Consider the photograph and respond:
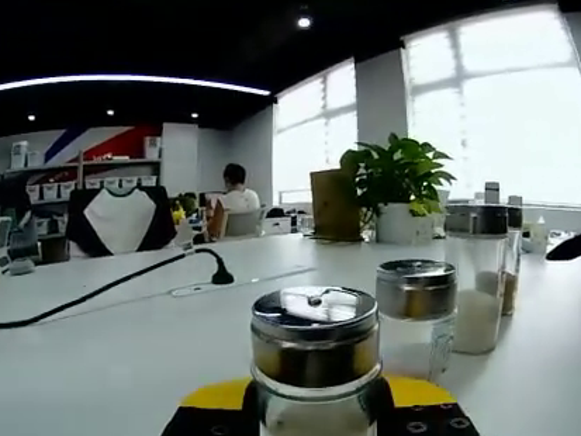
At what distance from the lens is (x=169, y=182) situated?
185.75 inches

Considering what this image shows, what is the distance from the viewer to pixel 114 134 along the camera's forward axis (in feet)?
14.286

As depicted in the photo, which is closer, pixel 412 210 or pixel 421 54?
pixel 412 210

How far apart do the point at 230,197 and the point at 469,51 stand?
8.378ft

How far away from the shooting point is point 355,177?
0.957 m

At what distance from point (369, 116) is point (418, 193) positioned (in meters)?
2.315

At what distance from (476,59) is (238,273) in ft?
8.765

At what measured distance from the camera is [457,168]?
87.51 inches

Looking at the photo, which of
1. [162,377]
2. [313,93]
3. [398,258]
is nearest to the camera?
[162,377]

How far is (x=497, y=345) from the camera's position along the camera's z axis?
0.629 ft

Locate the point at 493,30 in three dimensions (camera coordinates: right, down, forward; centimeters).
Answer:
(168.4, -173.3, 174.5)

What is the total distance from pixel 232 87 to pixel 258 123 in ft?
3.692

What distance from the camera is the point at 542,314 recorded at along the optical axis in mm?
231

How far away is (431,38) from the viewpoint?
227.2 centimetres

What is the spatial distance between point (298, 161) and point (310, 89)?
1.023 m

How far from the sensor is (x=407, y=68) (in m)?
2.528

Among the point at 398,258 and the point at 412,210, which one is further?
the point at 412,210

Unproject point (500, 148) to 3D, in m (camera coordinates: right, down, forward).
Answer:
(1.652, -0.613, 1.897)

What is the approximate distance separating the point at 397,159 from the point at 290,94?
363.0 cm

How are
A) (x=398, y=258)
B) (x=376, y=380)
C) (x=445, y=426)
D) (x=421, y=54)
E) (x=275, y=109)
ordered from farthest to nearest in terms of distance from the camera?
(x=275, y=109), (x=421, y=54), (x=398, y=258), (x=376, y=380), (x=445, y=426)

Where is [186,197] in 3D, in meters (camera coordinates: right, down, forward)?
(-1.127, -0.236, 3.066)

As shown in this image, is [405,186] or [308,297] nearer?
[308,297]

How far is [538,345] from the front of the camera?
0.173 metres
